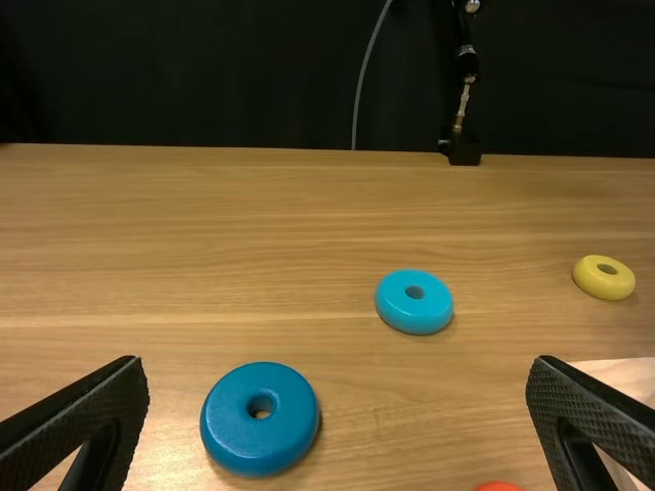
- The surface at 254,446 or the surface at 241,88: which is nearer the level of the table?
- the surface at 254,446
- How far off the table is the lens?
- 8.9 inches
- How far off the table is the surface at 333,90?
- 2.6 inches
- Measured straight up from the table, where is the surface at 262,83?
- 2.8 inches
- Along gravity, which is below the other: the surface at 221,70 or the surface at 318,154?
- the surface at 318,154
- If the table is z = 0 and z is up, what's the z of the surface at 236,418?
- 0.8 inches
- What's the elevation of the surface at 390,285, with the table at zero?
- 0.8 inches
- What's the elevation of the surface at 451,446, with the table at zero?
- 0.0 inches
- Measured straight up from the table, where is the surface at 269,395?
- 0.8 inches
